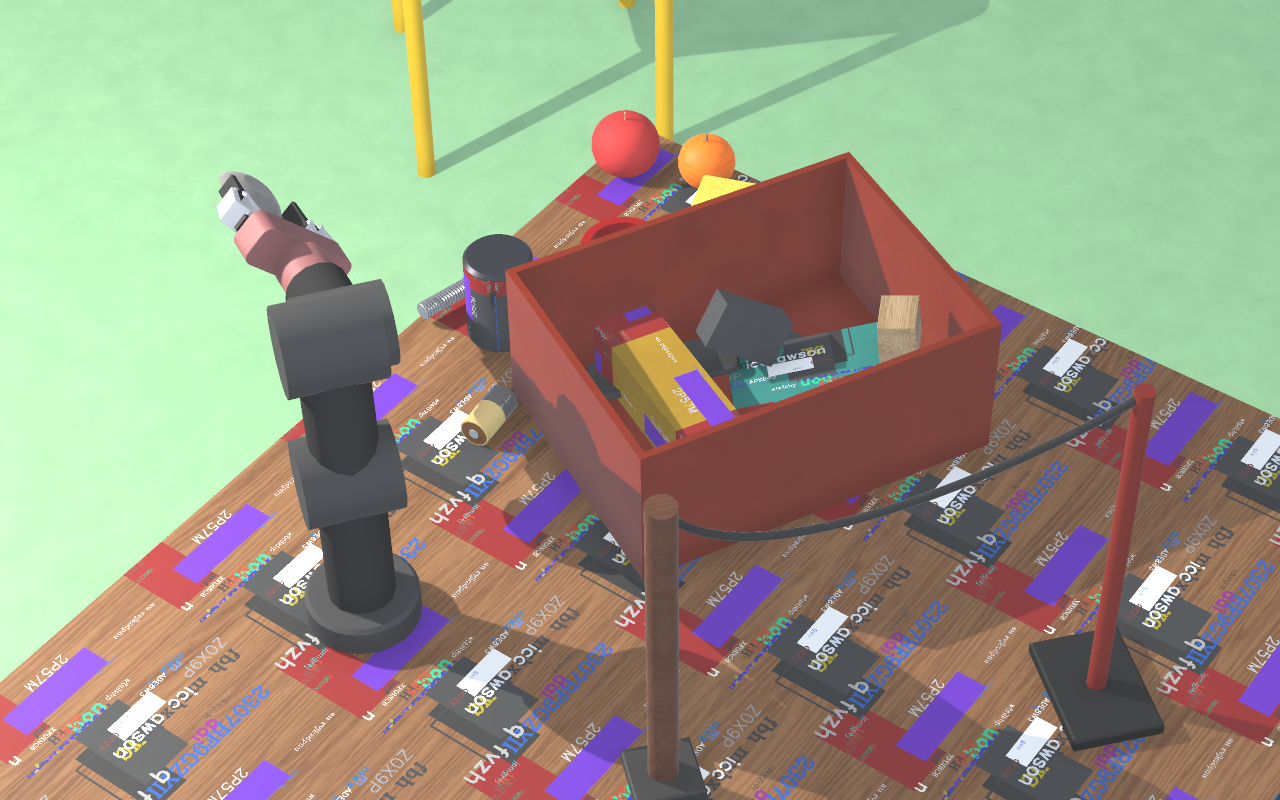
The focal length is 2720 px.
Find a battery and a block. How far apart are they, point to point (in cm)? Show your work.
Battery: at (489, 415), depth ≈ 279.6 cm
Block: at (898, 326), depth ≈ 271.4 cm
Offset in the image plane ≈ 42.2 cm
Depth offset = 279.6 − 271.4 = 8.2 cm
Total distance = √(offset in the image plane² + depth offset²) = √(42.2² + 8.2²) = 43.0 cm
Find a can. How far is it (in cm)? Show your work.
Location: (491, 287)
Opposite edges: (475, 343), (503, 234)
Size in the image = √((503 − 475)² + (343 − 234)²) = 113 px
Actual size ≈ 12.1 cm
Depth = focal length × actual size ÷ size in the image = 2720 × 12.1 ÷ 113 = 291.3 cm
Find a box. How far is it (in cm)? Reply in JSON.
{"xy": [658, 377], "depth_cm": 272.4}
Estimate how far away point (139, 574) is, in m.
2.688
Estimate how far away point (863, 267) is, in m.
2.918
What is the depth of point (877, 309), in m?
2.921
